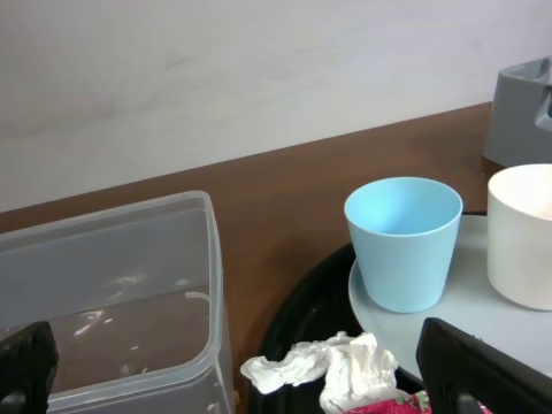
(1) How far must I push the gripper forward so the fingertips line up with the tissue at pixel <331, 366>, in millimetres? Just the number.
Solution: 103
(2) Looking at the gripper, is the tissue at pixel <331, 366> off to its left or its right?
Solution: right
